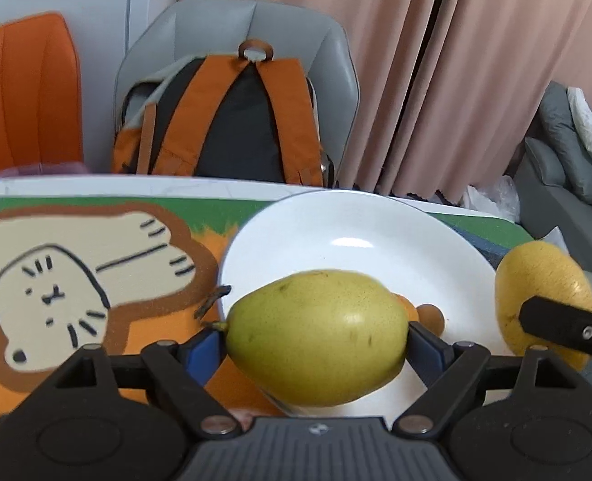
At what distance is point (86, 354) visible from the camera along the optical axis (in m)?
0.082

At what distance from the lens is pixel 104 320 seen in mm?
192

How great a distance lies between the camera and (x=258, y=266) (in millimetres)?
213

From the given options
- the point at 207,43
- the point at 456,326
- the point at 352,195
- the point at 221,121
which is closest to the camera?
the point at 456,326

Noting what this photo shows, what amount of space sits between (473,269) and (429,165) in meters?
1.508

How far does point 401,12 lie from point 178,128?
1.076 metres

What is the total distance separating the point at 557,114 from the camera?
1.374m

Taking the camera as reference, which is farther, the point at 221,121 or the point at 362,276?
the point at 221,121

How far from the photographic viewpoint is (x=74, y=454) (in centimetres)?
4.3

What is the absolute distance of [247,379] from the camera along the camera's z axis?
0.603ft

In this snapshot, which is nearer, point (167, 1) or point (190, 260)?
point (190, 260)

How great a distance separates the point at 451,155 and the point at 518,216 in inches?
21.03

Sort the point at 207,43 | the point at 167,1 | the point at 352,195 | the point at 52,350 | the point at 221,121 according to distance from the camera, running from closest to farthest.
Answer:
1. the point at 52,350
2. the point at 352,195
3. the point at 221,121
4. the point at 207,43
5. the point at 167,1

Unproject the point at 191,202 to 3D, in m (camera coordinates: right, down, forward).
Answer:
(-0.094, -0.034, 0.294)

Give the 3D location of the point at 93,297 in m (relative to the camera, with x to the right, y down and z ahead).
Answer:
(-0.142, 0.039, 0.203)

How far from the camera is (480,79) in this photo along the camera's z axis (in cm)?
126.5

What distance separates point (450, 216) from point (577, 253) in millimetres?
1384

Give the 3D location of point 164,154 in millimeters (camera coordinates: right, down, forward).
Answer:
(-200, -130, 472)

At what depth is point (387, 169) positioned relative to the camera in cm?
157.5

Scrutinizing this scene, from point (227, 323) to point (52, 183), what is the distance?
290mm

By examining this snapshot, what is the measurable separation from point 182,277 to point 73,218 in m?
0.129

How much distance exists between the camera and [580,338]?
94 millimetres

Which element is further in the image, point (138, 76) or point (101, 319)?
point (138, 76)
